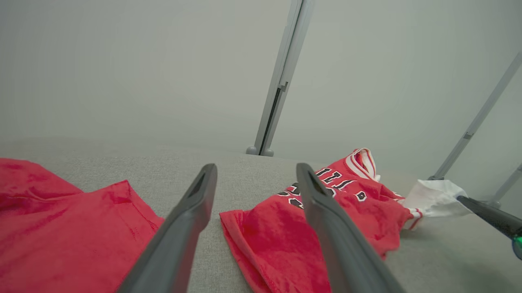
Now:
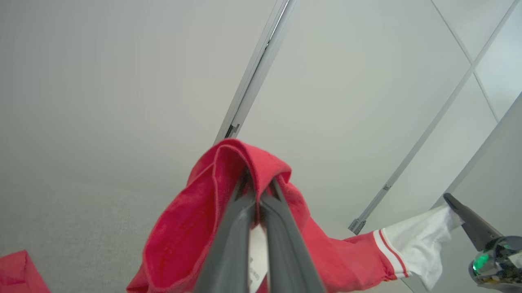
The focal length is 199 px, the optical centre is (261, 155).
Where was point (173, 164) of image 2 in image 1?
[231, 131]
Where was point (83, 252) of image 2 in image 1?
[171, 184]
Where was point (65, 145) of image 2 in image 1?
[141, 124]
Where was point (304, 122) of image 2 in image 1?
[357, 68]
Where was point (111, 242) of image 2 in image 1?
[192, 179]
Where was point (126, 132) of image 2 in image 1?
[187, 105]
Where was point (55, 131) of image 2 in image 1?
[132, 112]
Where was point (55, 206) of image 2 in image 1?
[143, 156]
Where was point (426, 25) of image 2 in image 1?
out of view
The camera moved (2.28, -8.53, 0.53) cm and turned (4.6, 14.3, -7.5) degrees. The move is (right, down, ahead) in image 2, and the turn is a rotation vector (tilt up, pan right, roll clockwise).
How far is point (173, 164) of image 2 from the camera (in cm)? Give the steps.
Same point in image 1: (231, 131)
Lens distortion: small
Corrected for the turn = (231, 131) rotated by (-4.6, -14.3, 7.5) degrees = (180, 139)
Disparity in y = 139 - 164 = -25 px
Pixels from centre = 139 - 155 = -16 px
Depth = (focal length * move down - pixels from centre * move ahead) / disparity = (199 * (-8.53) - (-16) * 0.53) / (-25) = (-1697.47 - (-8.48)) / (-25) = -1688.99 / (-25) = 67.6 cm
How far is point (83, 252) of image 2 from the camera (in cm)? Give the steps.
Same point in image 1: (171, 184)
Lens distortion: too large to triangulate
Depth by eye: about 25.2 cm
